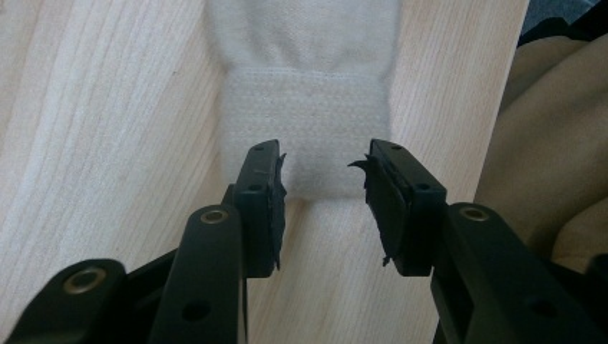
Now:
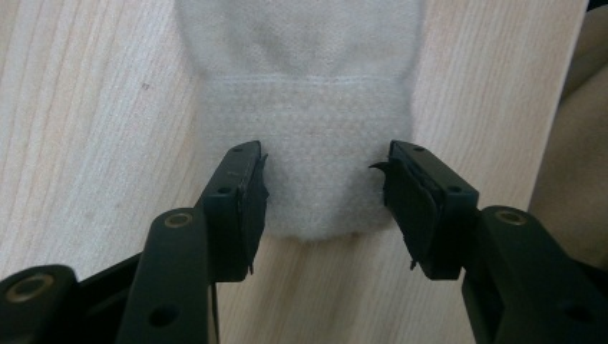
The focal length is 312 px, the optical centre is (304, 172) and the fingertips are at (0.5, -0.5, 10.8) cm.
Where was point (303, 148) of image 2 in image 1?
[307, 125]
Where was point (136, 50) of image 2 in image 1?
[170, 45]
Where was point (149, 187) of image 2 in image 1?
[175, 156]
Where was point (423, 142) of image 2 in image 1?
[398, 131]
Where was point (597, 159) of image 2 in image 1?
[527, 151]
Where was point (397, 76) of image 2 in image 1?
[379, 76]
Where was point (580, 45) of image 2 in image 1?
[516, 66]
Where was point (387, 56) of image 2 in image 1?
[371, 61]
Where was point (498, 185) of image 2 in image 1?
[454, 169]
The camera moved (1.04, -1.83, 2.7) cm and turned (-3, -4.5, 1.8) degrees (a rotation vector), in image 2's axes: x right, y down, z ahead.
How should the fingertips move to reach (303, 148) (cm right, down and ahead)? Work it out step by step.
Same point in image 1: (307, 125)
Lens distortion: small
Without the rotation = (307, 125) rotated by (3, 4.5, -1.8) degrees = (330, 107)
Disparity in y = 107 − 148 = -41 px
Pixels from centre = 107 − 172 = -65 px
Depth = (focal length × move down − pixels from centre × move ahead) ÷ disparity = (312 × (-1.83) − (-65) × 2.7) ÷ (-41) = (-570.96 − (-175.5)) ÷ (-41) = -395.46 ÷ (-41) = 9.6 cm
Right of the camera = (x − centre x) × depth ÷ focal length = (303 − 304) × 9.6 ÷ 312 = 0.0 cm
Down from the camera = (y − centre y) × depth ÷ focal length = (148 − 172) × 9.6 ÷ 312 = -0.7 cm
Offset = (right, down, depth) − fingertips = (0.0, -0.7, 9.6) − (0.5, -0.5, 10.8) = (-0.5, -0.2, -1.2) cm
If I closed now, would that point be between the fingertips? yes
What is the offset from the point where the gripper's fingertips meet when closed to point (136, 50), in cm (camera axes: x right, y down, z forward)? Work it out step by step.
Same point in image 1: (170, 45)
Lens distortion: small
Without the rotation = (170, 45) rotated by (3, 4.5, -1.8) degrees = (191, 34)
Disparity in x = 191 − 136 = 55 px
Pixels from centre = 191 − 304 = -113 px
Depth = (focal length × move right − pixels from centre × move ahead) ÷ disparity = (312 × 1.04 − (-113) × 2.7) ÷ 55 = (324.48 − (-305.1)) ÷ 55 = 629.58 ÷ 55 = 11.4 cm
Right of the camera = (x − centre x) × depth ÷ focal length = (136 − 304) × 11.4 ÷ 312 = -6.1 cm
Down from the camera = (y − centre y) × depth ÷ focal length = (50 − 172) × 11.4 ÷ 312 = -4.5 cm
Offset = (right, down, depth) − fingertips = (-6.1, -4.5, 11.4) − (0.5, -0.5, 10.8) = (-6.6, -4.0, 0.6) cm
If I closed now, would that point be between the fingertips? no
